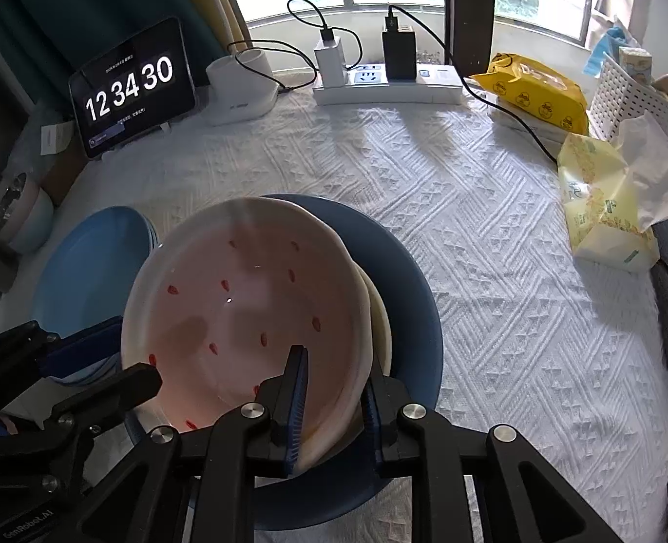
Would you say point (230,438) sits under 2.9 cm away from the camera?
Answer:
Nope
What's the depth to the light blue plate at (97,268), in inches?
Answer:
10.6 in
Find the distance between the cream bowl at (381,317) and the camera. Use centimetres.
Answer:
11.7 cm
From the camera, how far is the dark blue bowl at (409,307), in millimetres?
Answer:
124 mm
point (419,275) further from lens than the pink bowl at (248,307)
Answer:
Nope
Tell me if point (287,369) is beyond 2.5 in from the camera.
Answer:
Yep
